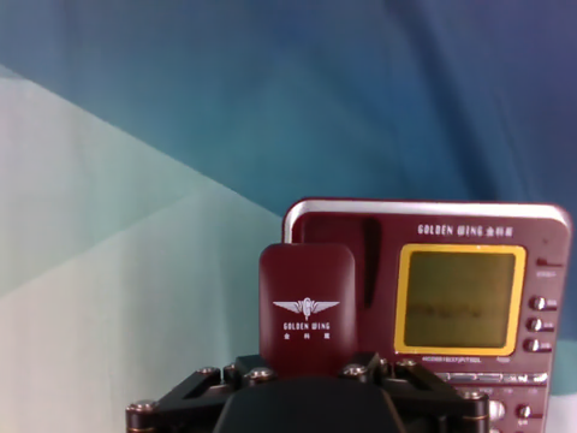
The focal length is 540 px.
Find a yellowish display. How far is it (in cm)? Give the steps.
Position in the image: (459, 286)
Opposite edges: (398, 297), (519, 301)
Size in the image = √((519 − 398)² + (301 − 297)²) = 121 px
Physical size ≈ 7.2 cm
Distance from the camera = focal length × physical size / size in the image = 540 × 7.2 / 121 = 32.1 cm
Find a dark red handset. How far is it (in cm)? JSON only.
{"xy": [319, 276], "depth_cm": 17.3}
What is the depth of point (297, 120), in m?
0.371
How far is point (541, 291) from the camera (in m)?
0.319
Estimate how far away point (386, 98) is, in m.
0.376
